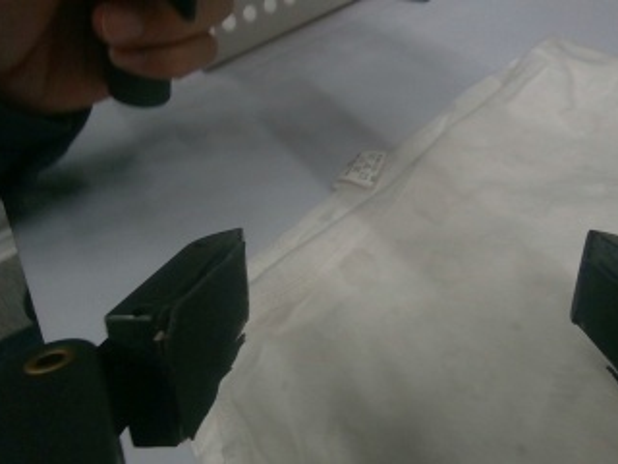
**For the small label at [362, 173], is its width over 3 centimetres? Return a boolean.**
False

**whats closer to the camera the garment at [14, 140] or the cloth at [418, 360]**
The cloth, by the look of it.

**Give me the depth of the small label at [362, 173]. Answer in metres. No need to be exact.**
Roughly 0.20 metres.

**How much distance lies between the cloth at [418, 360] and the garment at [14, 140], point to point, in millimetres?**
~179 millimetres

